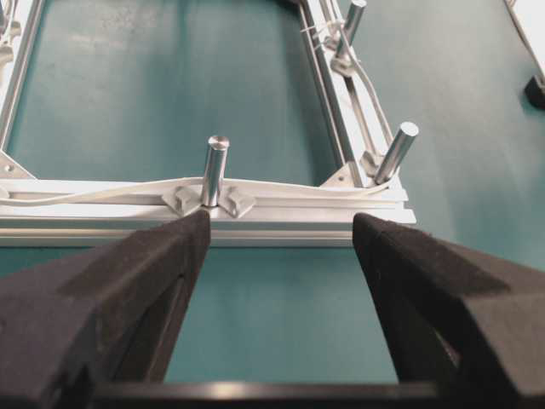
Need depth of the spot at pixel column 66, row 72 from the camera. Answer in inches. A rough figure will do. ~17 inches
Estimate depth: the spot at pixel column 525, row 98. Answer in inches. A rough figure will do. ~21 inches
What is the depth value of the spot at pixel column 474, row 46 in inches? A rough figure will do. ~23 inches
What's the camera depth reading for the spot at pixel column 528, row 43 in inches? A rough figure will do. ~24 inches
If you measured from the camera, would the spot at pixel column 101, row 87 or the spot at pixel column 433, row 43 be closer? the spot at pixel column 101, row 87
